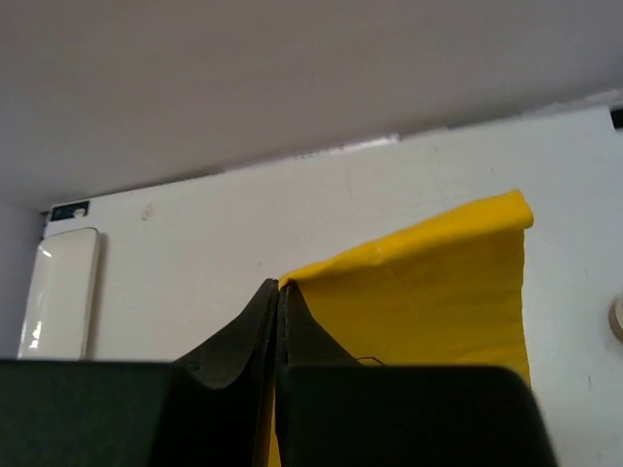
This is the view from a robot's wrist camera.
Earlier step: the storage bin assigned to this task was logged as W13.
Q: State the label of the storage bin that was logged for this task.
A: Bin W13
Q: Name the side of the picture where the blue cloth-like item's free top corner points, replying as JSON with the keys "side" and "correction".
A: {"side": "right", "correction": "The cloth-like item is yellow, not blue."}
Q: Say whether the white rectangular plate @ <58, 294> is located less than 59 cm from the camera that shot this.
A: no
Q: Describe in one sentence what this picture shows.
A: A dark gripper is positioned at a yellow, cloth-like item over a pale surface, with a white rounded-rectangular object off to the left.
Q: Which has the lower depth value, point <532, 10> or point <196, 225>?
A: point <532, 10>
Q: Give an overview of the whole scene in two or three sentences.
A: Two dark gripper fingers come in from the bottom of the view and meet at the edge of a yellow, fabric-like piece above a pale tabletop-like surface. A white object with rounded corners lies at the left, and part of a small round item is visible at the right edge. A plain grey area fills the top of the view.
